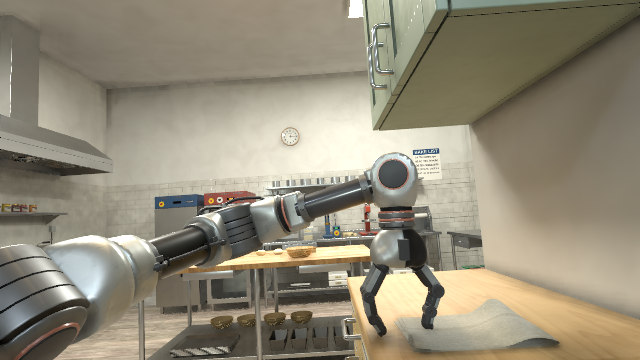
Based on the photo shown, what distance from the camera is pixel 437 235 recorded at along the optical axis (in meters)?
4.86

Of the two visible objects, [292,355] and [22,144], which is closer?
[292,355]

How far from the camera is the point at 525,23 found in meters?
0.54

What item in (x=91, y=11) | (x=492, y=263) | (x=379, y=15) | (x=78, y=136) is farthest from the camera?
(x=78, y=136)

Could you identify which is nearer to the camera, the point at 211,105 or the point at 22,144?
the point at 22,144

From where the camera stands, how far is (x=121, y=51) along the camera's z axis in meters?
4.66

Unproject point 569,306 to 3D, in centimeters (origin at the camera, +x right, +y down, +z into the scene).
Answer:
(46.3, 23.5, 65.7)

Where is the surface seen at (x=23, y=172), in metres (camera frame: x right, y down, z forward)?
(-3.463, -0.088, 4.136)

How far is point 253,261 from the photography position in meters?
2.70

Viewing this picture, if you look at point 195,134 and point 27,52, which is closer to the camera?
point 27,52

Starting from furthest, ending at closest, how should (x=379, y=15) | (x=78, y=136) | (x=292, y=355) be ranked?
1. (x=78, y=136)
2. (x=292, y=355)
3. (x=379, y=15)

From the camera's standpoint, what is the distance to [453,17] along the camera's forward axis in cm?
50.5

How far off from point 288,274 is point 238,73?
325.0 centimetres

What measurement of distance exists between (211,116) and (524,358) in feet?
19.18

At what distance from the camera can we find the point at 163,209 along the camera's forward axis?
4.95m

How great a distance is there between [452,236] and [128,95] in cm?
549.0

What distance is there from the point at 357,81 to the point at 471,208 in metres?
2.72

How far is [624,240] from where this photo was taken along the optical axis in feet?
1.93

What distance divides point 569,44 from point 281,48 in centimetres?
463.6

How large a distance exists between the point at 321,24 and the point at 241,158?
7.994ft

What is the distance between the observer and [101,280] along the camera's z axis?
1.291 feet

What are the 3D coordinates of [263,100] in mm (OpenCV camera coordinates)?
(-924, -1301, 5793)

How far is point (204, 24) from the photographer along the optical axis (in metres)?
4.16
